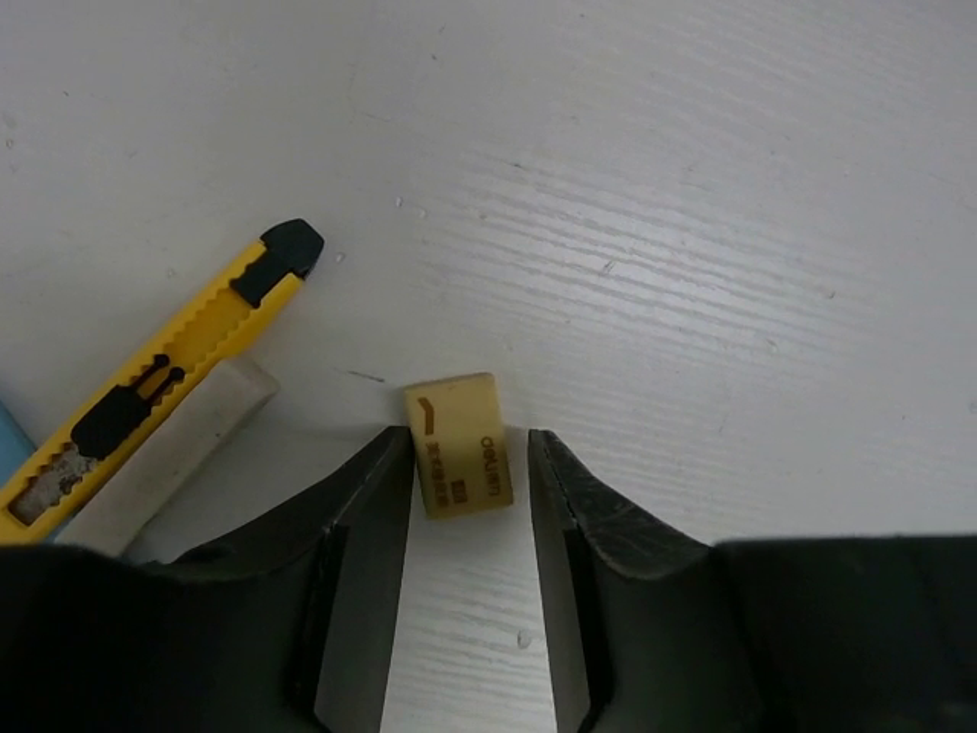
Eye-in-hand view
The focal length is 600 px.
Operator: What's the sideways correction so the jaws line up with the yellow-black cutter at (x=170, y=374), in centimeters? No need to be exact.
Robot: 7 left
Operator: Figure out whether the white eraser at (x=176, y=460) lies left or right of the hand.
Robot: left
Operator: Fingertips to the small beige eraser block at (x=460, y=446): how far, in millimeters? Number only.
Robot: 6
